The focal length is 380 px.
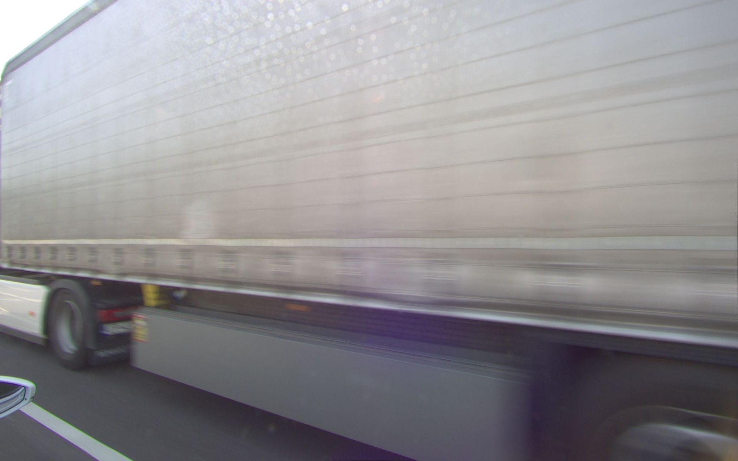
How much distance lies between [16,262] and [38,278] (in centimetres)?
38

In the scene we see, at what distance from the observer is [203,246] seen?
9.90ft

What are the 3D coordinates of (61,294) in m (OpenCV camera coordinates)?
(-3.71, 0.66, 4.55)

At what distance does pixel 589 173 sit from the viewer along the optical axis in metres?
1.60

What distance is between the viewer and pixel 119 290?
4461mm

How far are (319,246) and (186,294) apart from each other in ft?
8.21

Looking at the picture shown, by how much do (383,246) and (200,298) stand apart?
2.73m

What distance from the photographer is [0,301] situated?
18.2 ft

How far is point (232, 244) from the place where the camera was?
2713 millimetres

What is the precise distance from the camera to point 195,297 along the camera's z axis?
13.2 ft

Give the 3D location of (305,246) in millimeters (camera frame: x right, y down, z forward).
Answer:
(-397, 52, 2349)

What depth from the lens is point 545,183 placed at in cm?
169

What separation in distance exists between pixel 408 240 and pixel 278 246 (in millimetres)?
935

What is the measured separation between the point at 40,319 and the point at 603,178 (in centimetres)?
625

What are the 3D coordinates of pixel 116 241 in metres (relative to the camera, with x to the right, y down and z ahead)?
(-2.53, 0.04, 3.76)

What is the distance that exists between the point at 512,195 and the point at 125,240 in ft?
11.7

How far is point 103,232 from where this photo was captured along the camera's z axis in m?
3.88

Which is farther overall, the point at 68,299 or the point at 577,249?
the point at 68,299

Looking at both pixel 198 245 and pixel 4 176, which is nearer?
pixel 198 245

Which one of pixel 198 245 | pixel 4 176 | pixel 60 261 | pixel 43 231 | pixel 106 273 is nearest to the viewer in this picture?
pixel 198 245

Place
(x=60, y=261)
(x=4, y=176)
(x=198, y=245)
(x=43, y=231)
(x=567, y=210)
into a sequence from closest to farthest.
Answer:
1. (x=567, y=210)
2. (x=198, y=245)
3. (x=60, y=261)
4. (x=43, y=231)
5. (x=4, y=176)

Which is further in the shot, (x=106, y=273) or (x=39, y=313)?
(x=39, y=313)

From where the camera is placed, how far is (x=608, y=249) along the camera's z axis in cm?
154
